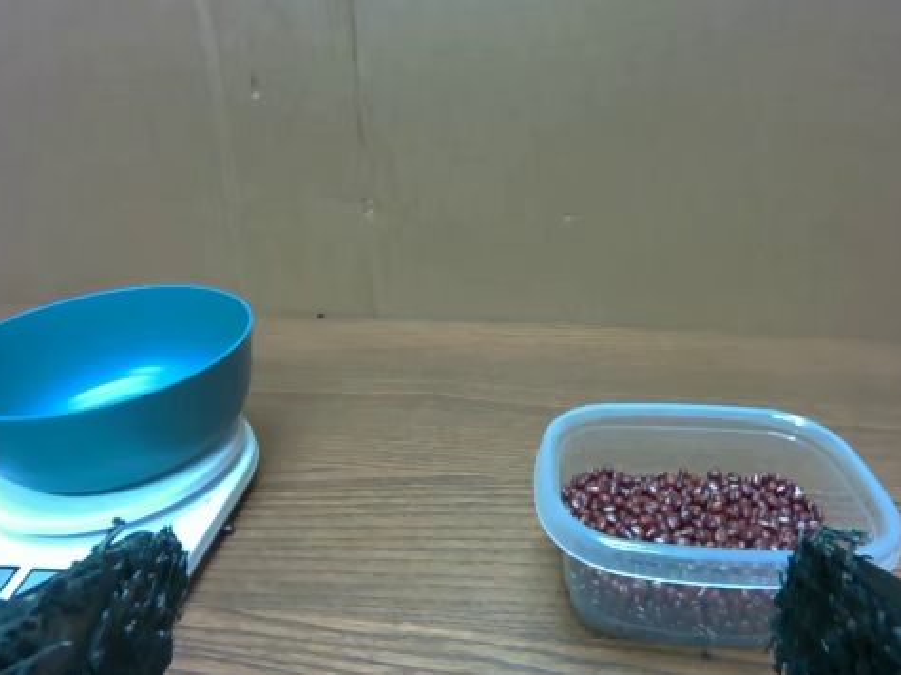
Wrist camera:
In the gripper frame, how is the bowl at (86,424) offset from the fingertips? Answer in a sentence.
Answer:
The gripper should go 19.4 centimetres left, 8.8 centimetres down and 17.7 centimetres forward.
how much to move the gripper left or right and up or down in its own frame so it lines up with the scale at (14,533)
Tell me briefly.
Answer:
The gripper should go 25.0 centimetres left and 15.4 centimetres down.
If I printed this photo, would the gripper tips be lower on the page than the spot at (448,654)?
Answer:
No.
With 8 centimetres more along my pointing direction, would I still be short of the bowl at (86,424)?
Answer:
Yes
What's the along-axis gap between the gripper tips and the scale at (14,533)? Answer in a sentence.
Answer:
The gripper's remaining advance to be level with the scale at (14,533) is 17.5 centimetres.
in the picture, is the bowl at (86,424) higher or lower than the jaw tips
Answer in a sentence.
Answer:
In the picture, the bowl at (86,424) appears higher than the jaw tips.
